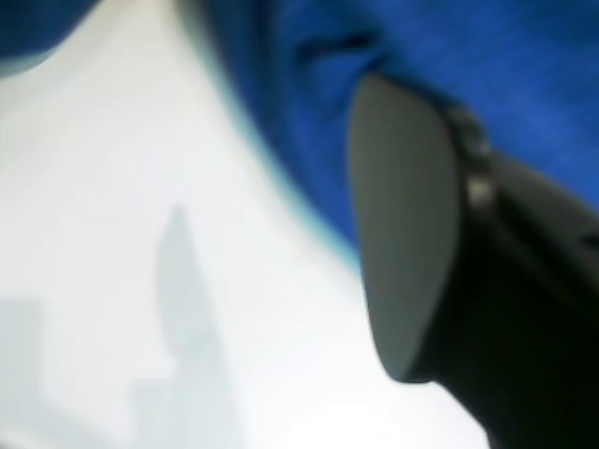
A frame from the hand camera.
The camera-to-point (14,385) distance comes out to 222 mm.
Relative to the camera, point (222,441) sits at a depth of 235 mm.
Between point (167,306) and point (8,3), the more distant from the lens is point (167,306).
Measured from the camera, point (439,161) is 89 mm away.
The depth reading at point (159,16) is 220 mm.
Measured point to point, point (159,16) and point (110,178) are 55 mm apart.
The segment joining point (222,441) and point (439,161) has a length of 172 mm.
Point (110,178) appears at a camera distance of 222 mm.
